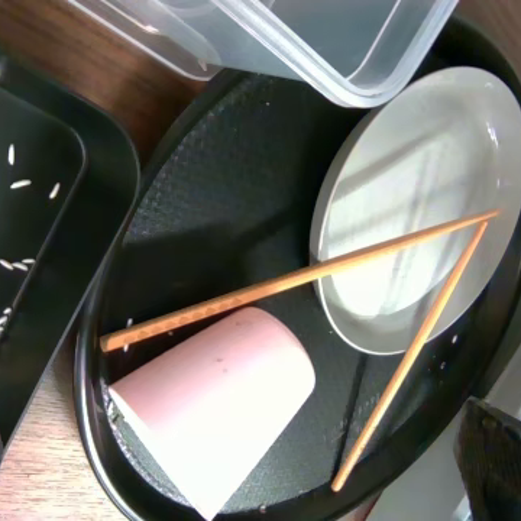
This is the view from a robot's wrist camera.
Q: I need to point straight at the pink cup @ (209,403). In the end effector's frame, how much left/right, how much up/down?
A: Left: 0.9cm, then down: 7.3cm.
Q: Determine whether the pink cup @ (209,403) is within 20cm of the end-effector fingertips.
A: Yes.
